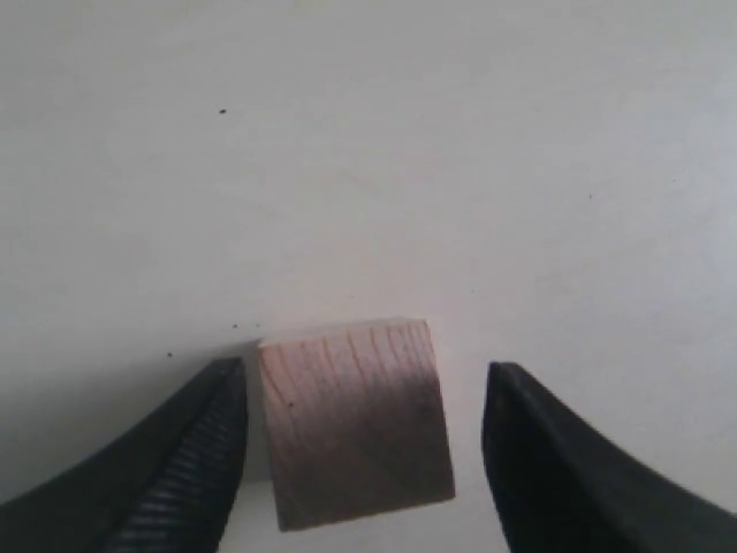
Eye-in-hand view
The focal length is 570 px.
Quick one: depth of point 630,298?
approx. 18.0 cm

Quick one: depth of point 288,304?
approx. 16.3 cm

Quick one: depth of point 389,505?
approx. 10.7 cm

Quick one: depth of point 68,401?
approx. 15.1 cm

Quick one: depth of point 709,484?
approx. 17.7 cm

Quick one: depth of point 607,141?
approx. 18.4 cm

